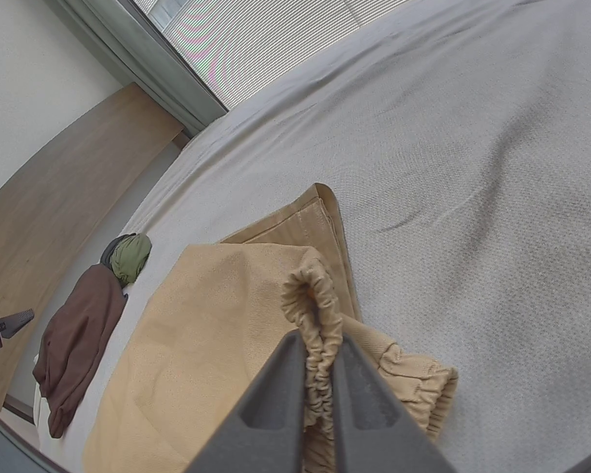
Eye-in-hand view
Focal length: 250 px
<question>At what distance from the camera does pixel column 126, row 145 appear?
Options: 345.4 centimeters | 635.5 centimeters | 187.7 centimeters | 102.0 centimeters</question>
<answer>102.0 centimeters</answer>
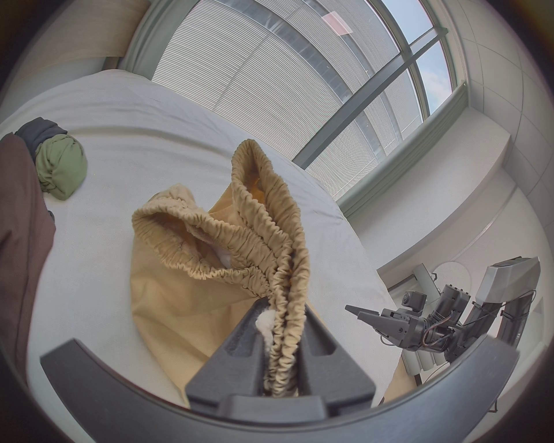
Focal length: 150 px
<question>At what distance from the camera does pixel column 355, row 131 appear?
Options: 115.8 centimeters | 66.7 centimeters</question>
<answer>115.8 centimeters</answer>
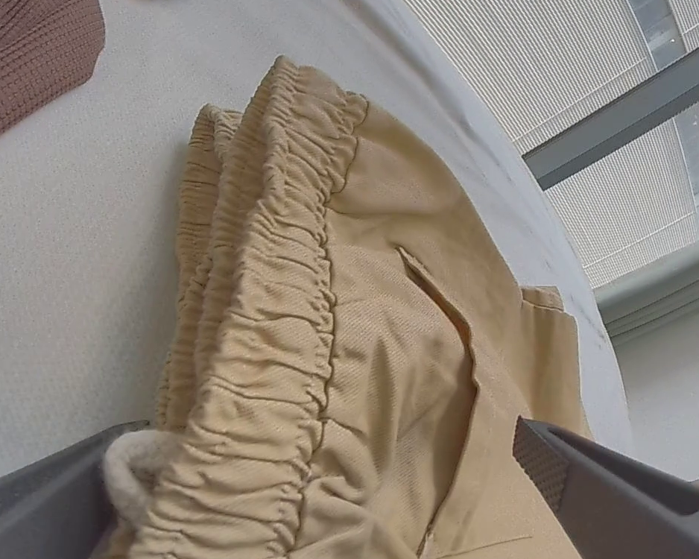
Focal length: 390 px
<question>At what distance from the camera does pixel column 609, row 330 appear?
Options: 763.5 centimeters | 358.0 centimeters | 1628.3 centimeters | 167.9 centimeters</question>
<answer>167.9 centimeters</answer>
